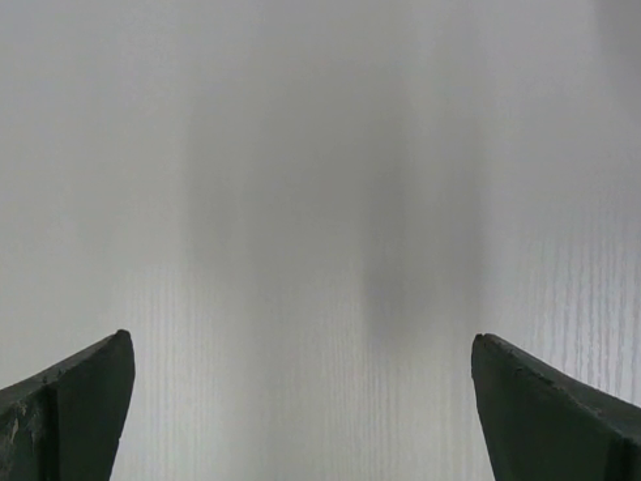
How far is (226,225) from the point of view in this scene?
0.313 meters

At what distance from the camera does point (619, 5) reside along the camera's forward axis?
0.868 ft

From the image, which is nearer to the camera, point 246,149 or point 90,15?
point 246,149

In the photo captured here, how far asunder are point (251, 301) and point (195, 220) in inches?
2.22

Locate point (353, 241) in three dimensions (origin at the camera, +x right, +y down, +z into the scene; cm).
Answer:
(1.7, 0.1, 29.4)

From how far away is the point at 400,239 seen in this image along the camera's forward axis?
11.32 inches

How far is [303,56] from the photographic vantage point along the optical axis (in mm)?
305

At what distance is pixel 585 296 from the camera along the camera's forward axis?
263mm

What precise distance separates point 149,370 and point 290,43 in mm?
199

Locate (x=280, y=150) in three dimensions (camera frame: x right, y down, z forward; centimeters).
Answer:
(-2.2, -4.8, 30.7)

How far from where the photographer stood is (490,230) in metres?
0.276

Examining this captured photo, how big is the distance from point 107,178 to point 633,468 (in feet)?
1.041

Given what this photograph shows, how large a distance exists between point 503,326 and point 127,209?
21.8 cm

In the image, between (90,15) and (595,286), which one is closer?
(595,286)

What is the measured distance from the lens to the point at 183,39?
1.065 feet

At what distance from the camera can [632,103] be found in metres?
0.261

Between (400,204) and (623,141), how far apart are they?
106 mm

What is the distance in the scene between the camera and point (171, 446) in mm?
318

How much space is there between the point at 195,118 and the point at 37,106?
11.0 centimetres

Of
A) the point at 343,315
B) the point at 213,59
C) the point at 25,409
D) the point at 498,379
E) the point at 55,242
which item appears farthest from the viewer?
the point at 55,242

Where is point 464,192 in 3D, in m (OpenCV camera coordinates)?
(0.071, -0.023, 0.280)

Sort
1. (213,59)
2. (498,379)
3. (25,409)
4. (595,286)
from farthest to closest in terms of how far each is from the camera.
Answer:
(213,59), (595,286), (498,379), (25,409)

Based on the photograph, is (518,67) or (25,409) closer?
(25,409)
